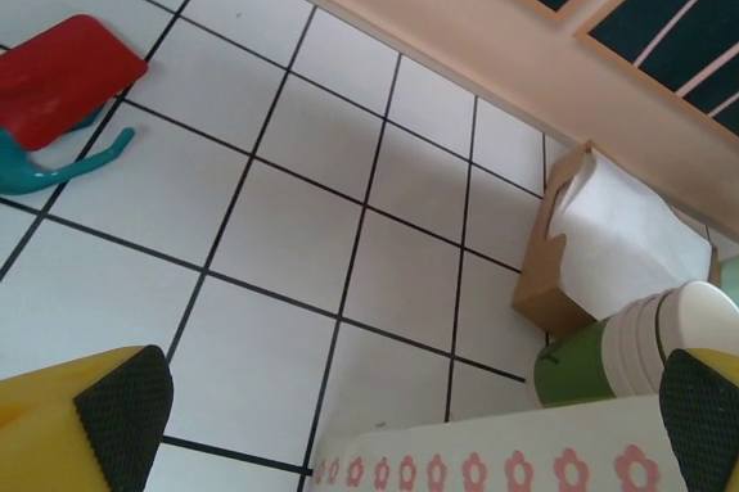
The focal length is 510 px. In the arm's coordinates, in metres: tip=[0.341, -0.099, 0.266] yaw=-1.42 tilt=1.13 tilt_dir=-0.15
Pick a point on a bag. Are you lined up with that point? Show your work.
Bag: pixel (514, 460)
Where the gripper would land if lowered vertically: (167, 467)
Offset right in the image ≈ 0.085 m
Offset up in the image ≈ -0.006 m
Image right, in the arm's axes = (cos(yaw), sin(yaw)) = (cos(-1.42), sin(-1.42)) = (0.150, -0.989)
Image up, in the arm's axes = (-sin(yaw), cos(yaw)) = (0.989, 0.150)
Move = offset right × image right + offset up × image up = 0.085 × (0.150, -0.989) + (-0.006) × (0.989, 0.150) = (0.007, -0.085) m
Target = tip + move = (0.341, -0.099) + (0.007, -0.085) = (0.348, -0.184) m
Length of the move = √(0.007² + (-0.085)²) = 0.085 m
Lined up (within 0.02 m)? 0.085 ≥ 0.02, so no
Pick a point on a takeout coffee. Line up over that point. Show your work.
Takeout coffee: pixel (585, 370)
Where the gripper would land if lowered vertically: (167, 467)
Offset right in the image ≈ 0.254 m
Offset up in the image ≈ 0.068 m
Image right, in the arm's axes = (cos(yaw), sin(yaw)) = (cos(-1.42), sin(-1.42)) = (0.150, -0.989)
Image up, in the arm's axes = (-sin(yaw), cos(yaw)) = (0.989, 0.150)
Move = offset right × image right + offset up × image up = 0.254 × (0.150, -0.989) + 0.068 × (0.989, 0.150) = (0.105, -0.241) m
Target = tip + move = (0.341, -0.099) + (0.105, -0.241) = (0.446, -0.340) m
Length of the move = √(0.105² + (-0.241)²) = 0.263 m
Lined up to begin with (within 0.02 m)? 0.263 ≥ 0.02, so no
